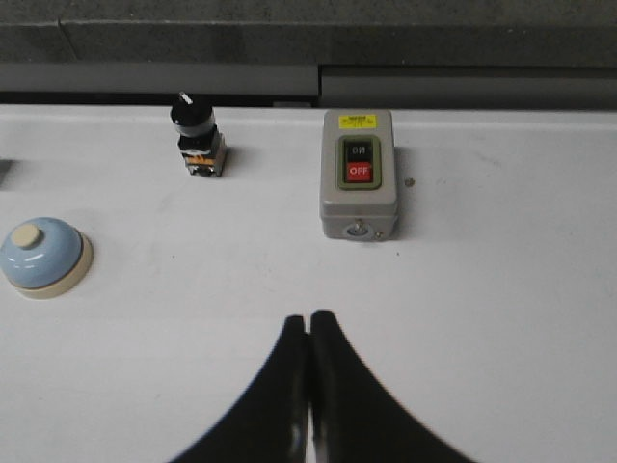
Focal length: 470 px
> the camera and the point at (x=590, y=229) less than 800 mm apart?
yes
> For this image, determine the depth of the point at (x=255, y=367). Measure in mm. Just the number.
330
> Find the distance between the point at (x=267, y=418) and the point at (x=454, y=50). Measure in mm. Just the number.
390
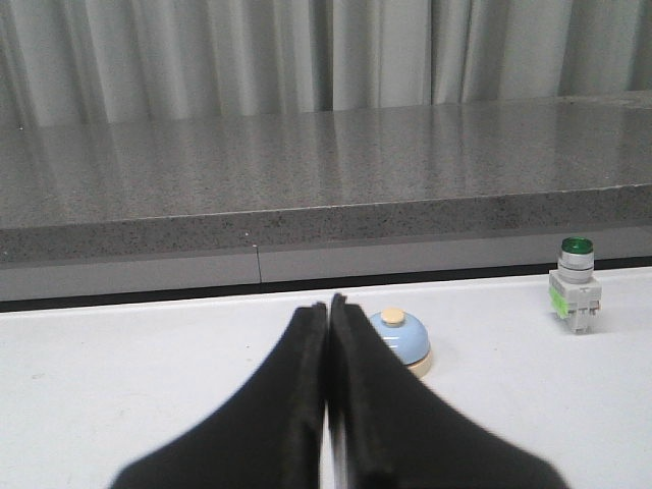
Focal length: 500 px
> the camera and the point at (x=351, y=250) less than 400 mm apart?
no
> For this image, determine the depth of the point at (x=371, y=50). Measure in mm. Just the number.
1072
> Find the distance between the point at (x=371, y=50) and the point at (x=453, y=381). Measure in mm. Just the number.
835
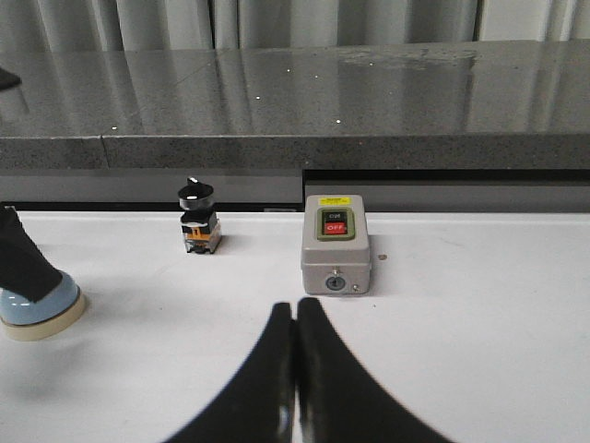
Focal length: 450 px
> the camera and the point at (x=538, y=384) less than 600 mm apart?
yes
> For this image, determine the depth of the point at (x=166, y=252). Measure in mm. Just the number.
466
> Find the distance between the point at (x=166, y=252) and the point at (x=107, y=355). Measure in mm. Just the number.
139
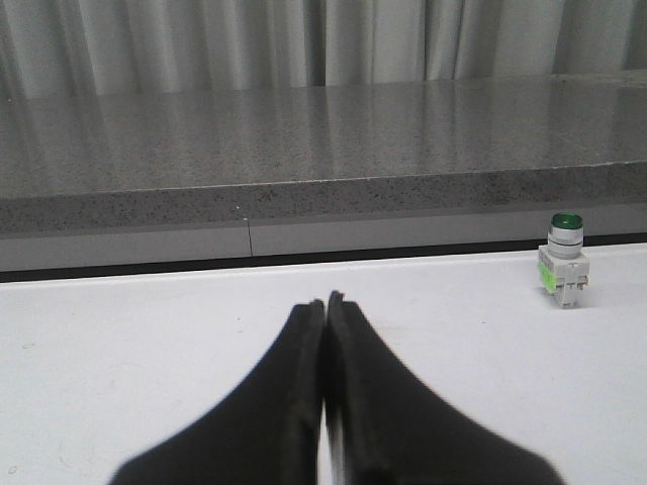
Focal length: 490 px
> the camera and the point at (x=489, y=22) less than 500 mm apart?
no
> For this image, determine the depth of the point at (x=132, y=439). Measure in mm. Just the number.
334
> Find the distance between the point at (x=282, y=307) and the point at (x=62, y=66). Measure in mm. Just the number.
922
